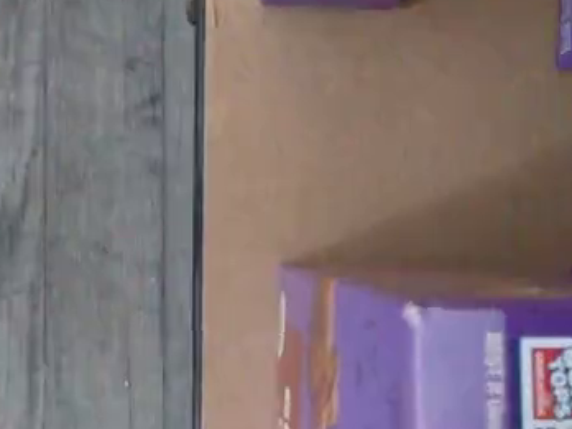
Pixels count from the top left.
distance from camera to the point at (311,202): 0.337 m
distance camera to the point at (505,426): 0.135 m
farther target (the point at (331,199), the point at (152,119)): the point at (152,119)
the point at (416,109) depth value: 0.341 m
